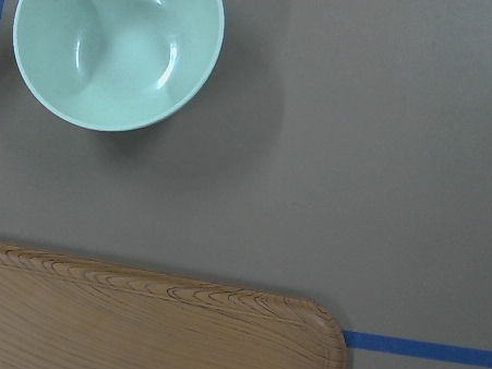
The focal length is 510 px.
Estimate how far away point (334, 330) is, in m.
0.319
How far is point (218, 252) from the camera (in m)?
0.343
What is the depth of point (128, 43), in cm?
36.9
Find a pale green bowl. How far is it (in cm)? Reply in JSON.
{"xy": [119, 24], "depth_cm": 37.1}
